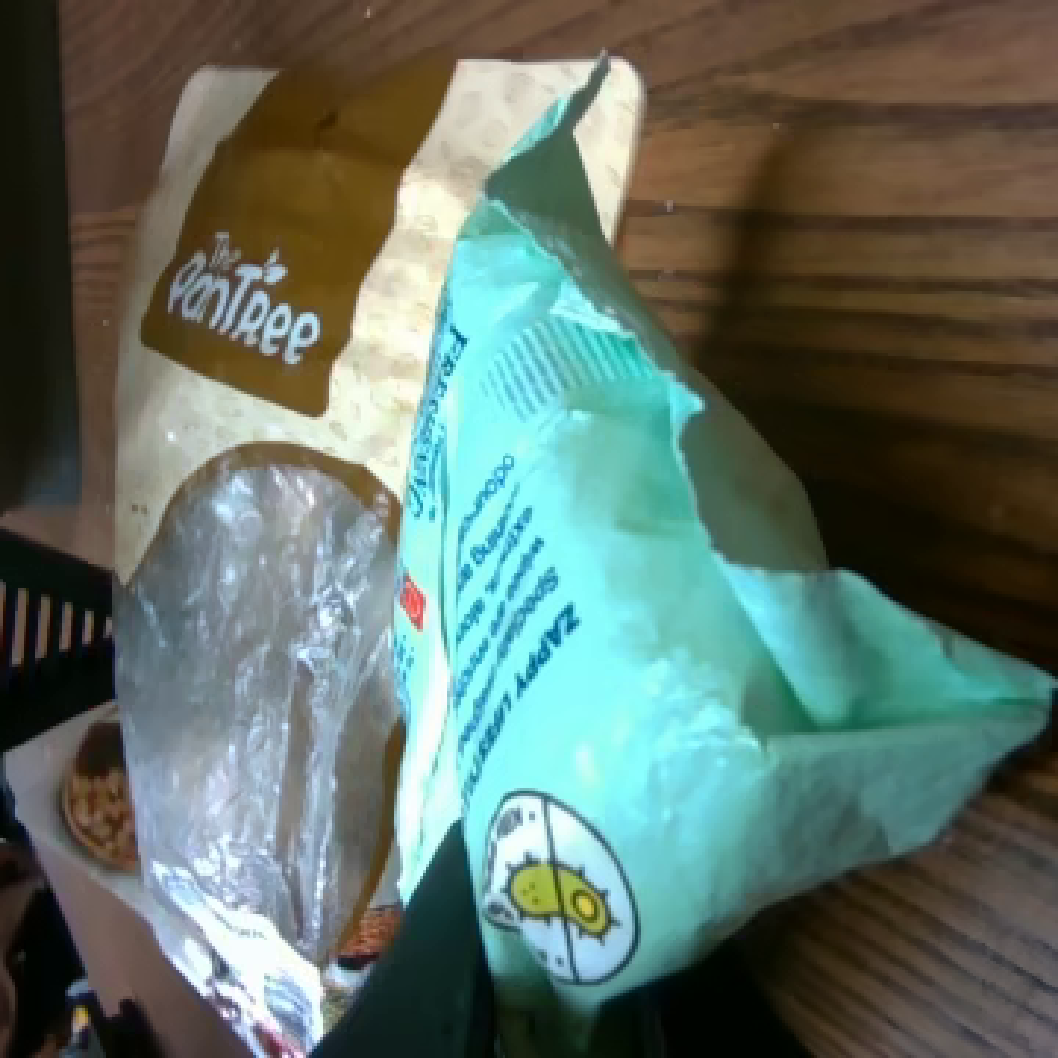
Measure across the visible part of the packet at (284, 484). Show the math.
Real size ~ 19.0 cm
Endpoints: (174, 963), (377, 84)
Apparent size = sqrt((377 - 174)**2 + (963 - 84)**2) = 902 px
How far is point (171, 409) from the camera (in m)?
0.191
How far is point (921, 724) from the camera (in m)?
0.065
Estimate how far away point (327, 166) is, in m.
0.174
